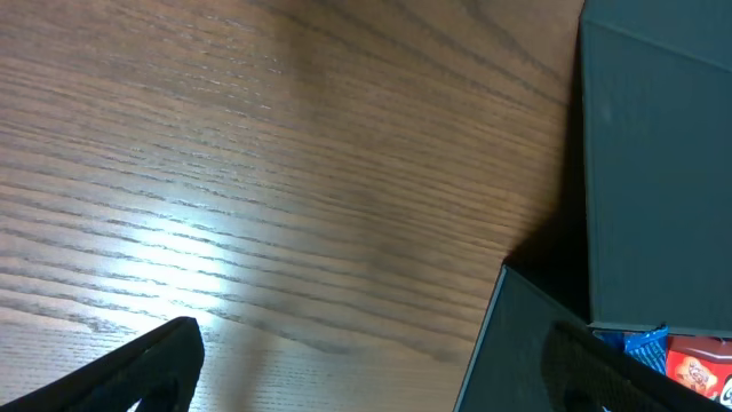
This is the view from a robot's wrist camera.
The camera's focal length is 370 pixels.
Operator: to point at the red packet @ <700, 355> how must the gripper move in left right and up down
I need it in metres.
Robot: right 0.217 m, down 0.121 m
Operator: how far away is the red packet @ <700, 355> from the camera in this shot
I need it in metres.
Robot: 0.240 m
